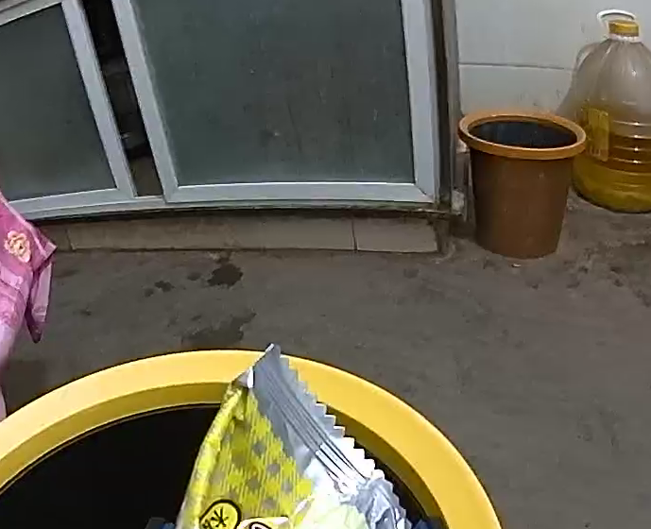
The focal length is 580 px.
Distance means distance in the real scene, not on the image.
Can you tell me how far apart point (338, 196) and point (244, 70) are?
32.3 cm

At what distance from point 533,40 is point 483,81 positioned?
0.634ft

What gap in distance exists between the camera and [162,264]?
137.1 cm

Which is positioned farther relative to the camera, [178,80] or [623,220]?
[623,220]

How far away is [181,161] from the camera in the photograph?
1260 mm

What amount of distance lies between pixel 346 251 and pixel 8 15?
0.98 m

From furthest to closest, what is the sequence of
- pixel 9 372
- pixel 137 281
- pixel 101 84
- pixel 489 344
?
pixel 137 281
pixel 101 84
pixel 9 372
pixel 489 344

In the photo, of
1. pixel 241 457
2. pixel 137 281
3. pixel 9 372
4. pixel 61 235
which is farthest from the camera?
pixel 61 235

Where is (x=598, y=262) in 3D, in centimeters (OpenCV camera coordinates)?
(59.1, -2.7, 116.8)

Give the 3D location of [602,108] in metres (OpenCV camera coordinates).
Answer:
(0.681, -0.416, 1.298)

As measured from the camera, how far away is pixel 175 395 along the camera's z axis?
0.28m

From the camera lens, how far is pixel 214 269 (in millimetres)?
1311

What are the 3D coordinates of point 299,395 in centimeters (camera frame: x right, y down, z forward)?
(-0.6, 2.8, 12.1)

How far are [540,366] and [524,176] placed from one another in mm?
388

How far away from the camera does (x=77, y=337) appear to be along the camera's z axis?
1.16 meters

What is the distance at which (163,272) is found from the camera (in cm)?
133.3

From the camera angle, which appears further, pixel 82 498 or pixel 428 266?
pixel 428 266

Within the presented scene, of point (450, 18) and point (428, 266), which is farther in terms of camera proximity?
point (428, 266)

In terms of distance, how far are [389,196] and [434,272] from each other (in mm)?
182

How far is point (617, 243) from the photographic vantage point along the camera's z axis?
1227 millimetres

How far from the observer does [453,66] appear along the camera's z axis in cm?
107.0

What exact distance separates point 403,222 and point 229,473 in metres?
1.14

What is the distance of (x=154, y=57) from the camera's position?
1123mm
